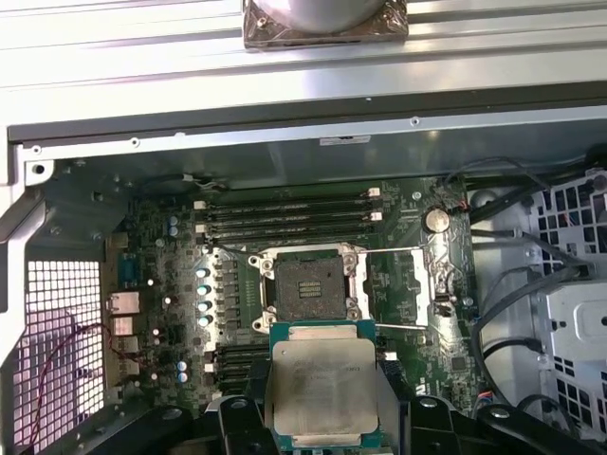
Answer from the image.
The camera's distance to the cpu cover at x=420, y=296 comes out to 32.2 centimetres.
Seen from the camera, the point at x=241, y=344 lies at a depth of 32.1 centimetres.
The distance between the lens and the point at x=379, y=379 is 14.8 centimetres.
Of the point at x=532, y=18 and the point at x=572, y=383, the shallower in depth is the point at x=572, y=383.
